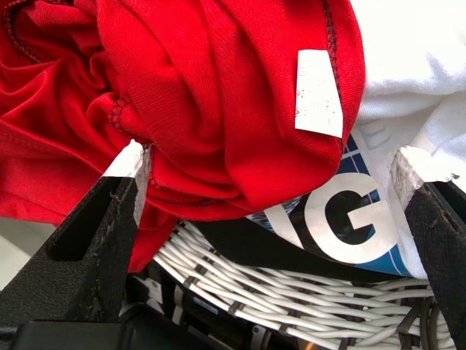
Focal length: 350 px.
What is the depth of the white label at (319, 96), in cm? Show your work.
Actual size ≈ 2.7 cm
Endpoints: (318, 132), (322, 50)
Size in pixels = √((322 − 318)² + (132 − 50)²) = 82 px
Depth = focal length × actual size / size in pixels = 350 × 2.7 / 82 = 11.5 cm
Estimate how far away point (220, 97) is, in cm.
12.4
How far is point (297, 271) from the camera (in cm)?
23.9
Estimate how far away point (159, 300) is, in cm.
61.0
